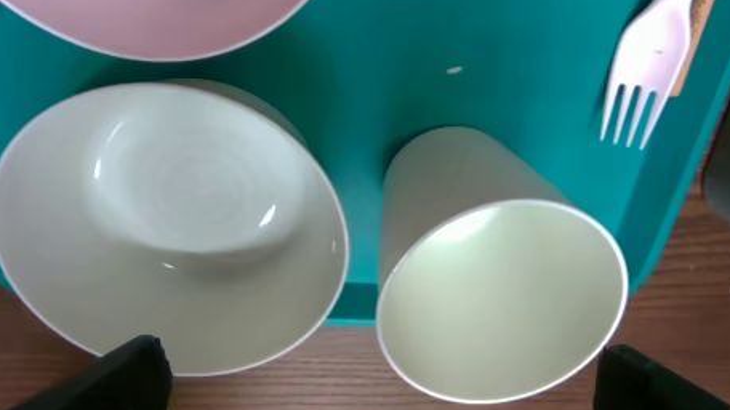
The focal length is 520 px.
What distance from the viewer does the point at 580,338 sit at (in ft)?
0.556

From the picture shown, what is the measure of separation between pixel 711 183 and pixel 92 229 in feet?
0.888

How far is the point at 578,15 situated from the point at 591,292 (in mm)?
106

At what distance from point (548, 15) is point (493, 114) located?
0.044 meters

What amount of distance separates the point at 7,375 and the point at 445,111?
255 millimetres

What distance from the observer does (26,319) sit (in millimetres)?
256

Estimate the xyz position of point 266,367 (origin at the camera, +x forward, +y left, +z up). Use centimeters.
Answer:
(28.0, 5.2, -8.5)

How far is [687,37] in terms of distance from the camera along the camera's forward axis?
0.190m

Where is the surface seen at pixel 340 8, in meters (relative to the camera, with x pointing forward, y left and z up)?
(0.190, 0.009, 0.073)

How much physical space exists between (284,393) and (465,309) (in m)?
0.138

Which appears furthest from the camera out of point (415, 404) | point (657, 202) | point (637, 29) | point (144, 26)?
point (415, 404)

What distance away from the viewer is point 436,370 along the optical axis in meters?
0.172

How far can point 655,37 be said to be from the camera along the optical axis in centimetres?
19.3

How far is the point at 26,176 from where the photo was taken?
17.3 cm

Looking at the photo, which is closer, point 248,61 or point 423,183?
point 423,183

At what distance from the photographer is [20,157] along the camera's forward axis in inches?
6.46

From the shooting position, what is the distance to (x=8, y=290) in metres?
0.248

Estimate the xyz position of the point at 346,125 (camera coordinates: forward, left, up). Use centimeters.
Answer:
(21.2, 0.7, 3.3)

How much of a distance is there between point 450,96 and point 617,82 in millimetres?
68

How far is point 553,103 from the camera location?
212 millimetres

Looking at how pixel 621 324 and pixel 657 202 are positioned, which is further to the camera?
pixel 621 324

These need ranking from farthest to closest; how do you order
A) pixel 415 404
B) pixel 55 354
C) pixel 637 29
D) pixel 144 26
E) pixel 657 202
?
pixel 415 404
pixel 55 354
pixel 657 202
pixel 637 29
pixel 144 26

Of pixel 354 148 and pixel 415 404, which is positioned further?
pixel 415 404
